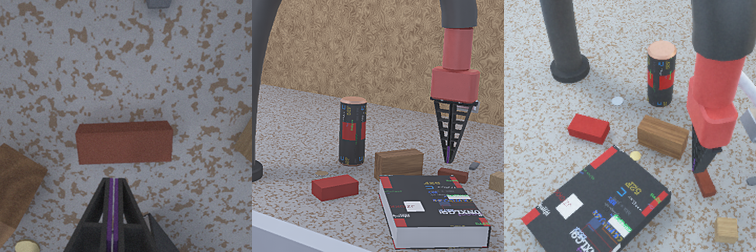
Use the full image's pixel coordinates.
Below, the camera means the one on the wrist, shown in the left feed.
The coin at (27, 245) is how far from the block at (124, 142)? 5.1 inches
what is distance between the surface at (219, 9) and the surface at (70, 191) 5.7 inches
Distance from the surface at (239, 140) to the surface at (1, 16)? 6.2 inches
